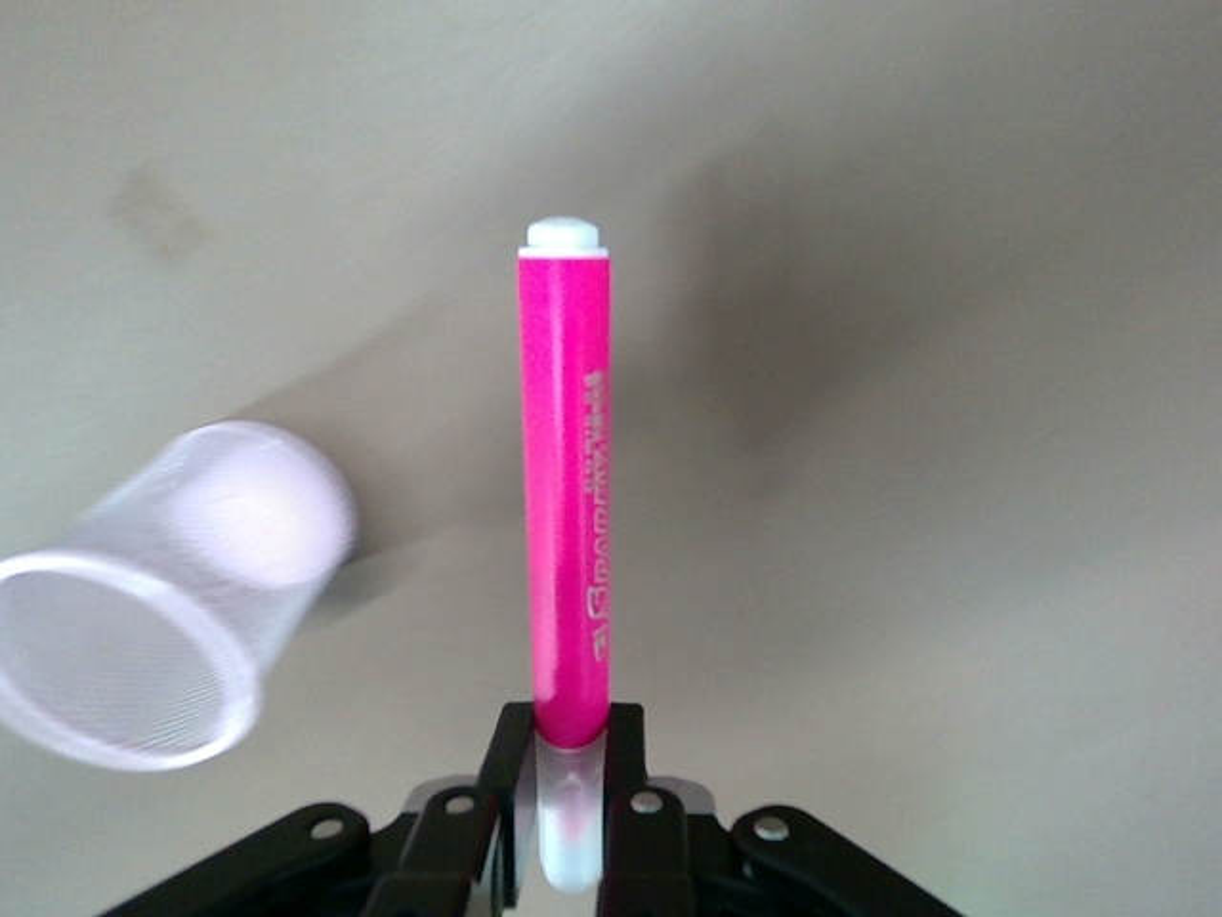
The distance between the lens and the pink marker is thirteen centimetres.
